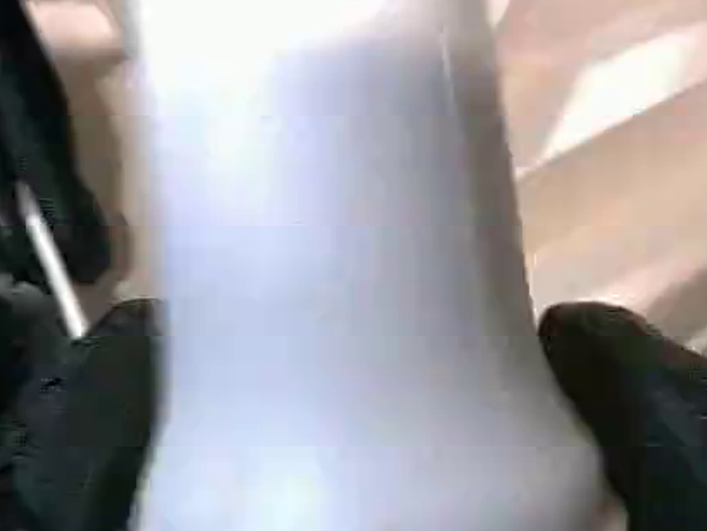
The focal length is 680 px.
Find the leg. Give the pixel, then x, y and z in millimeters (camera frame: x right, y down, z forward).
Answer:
[318,126], at (-4, -14, 69)

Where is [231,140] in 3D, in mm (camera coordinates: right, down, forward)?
(-13, -13, 71)

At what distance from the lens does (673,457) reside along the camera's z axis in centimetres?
6.9

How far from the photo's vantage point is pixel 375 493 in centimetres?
6.1

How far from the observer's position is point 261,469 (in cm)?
6.4

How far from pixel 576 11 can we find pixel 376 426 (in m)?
0.231

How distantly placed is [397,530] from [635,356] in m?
0.038

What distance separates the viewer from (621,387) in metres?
0.078

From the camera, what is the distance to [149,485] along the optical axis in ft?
0.227

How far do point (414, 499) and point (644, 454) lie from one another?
0.027 meters

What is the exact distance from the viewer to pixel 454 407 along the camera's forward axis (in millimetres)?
65

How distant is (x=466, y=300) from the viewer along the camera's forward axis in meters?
0.069

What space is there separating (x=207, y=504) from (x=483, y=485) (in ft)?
0.087

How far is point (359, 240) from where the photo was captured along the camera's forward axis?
67mm

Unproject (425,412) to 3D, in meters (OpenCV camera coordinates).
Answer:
(0.007, 0.014, 0.064)
